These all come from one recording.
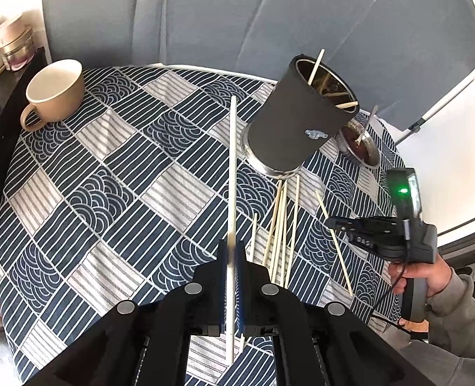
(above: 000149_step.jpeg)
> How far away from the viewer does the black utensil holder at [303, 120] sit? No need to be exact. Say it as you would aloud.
Twenty-four centimetres
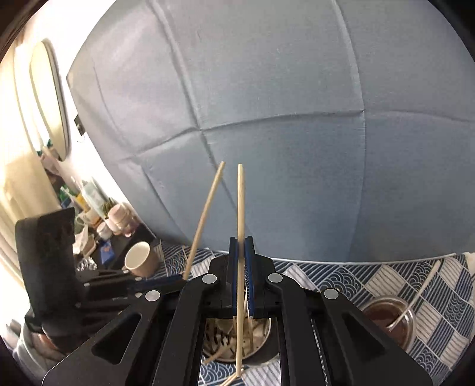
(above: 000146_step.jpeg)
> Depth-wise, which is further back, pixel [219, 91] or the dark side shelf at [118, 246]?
The dark side shelf at [118, 246]
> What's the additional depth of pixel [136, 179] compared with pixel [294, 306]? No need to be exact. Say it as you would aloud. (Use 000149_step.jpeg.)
Twenty centimetres
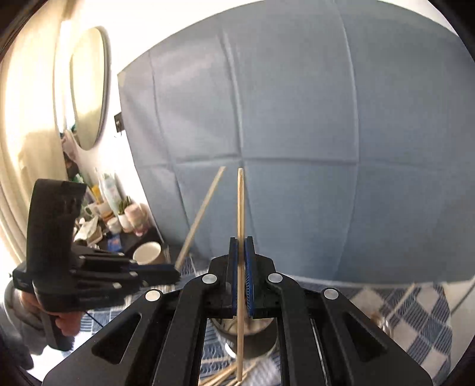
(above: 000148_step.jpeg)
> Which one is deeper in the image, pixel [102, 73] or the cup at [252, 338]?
Pixel [102, 73]
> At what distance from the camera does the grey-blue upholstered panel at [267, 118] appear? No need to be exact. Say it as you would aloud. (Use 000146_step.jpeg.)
Twenty centimetres
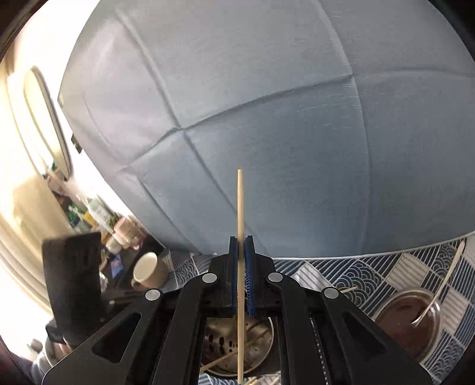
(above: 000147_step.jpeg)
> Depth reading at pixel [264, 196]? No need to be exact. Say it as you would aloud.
Twenty-five centimetres
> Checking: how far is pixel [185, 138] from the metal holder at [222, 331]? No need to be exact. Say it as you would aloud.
Twenty-seven centimetres
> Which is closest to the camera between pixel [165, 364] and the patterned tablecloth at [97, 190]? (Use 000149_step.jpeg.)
Pixel [165, 364]
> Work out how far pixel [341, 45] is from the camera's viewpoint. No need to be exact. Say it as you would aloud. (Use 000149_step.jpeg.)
Thirty-four centimetres
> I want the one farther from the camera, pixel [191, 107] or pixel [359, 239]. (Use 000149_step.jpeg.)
Pixel [191, 107]
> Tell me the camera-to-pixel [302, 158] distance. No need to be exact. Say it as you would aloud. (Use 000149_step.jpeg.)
Thirty-one centimetres
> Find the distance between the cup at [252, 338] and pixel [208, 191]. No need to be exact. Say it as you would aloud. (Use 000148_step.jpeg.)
Thirty-one centimetres
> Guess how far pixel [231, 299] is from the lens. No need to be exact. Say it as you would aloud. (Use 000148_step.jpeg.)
Seven centimetres
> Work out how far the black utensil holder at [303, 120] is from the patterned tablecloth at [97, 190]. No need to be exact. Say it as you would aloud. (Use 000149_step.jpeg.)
Twenty-seven centimetres
